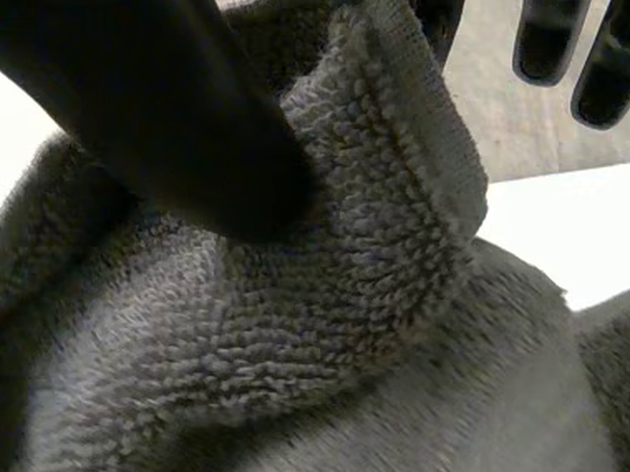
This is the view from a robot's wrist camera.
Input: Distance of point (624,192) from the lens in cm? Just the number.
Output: 45.6
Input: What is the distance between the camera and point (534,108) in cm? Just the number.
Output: 57.6
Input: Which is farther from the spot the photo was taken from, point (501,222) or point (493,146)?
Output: point (493,146)
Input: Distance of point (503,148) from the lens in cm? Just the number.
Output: 60.5
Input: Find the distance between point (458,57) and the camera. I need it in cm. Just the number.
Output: 60.3
